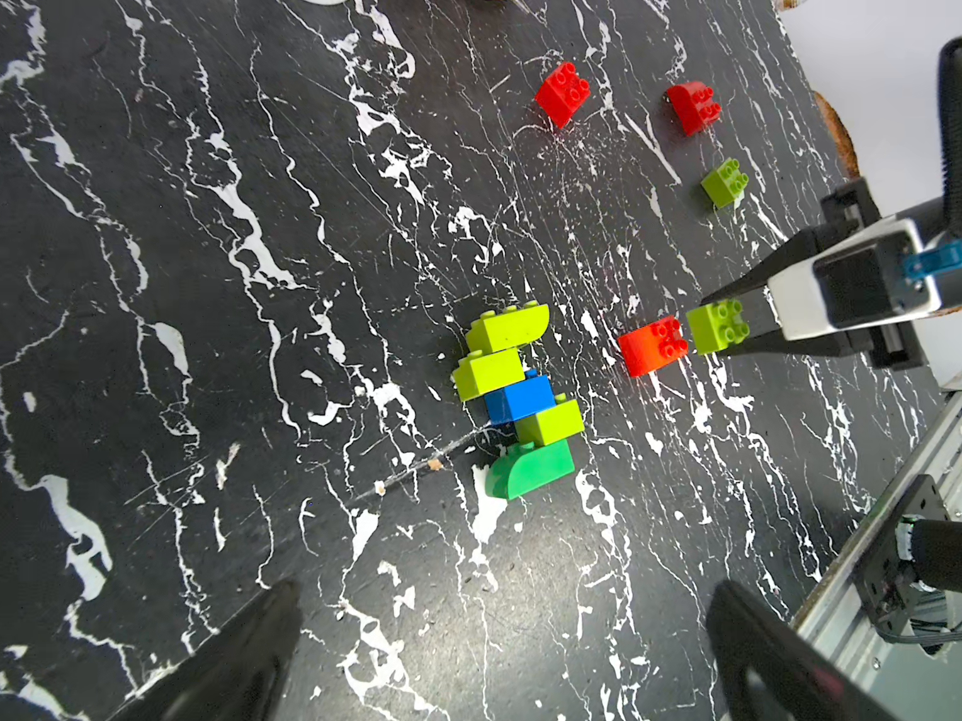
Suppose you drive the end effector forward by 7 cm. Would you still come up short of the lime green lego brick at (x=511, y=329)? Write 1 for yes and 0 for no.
1

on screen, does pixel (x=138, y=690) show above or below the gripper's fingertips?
below

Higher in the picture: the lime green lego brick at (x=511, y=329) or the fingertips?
the lime green lego brick at (x=511, y=329)

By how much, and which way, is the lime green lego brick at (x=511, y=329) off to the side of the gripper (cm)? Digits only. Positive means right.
0.2

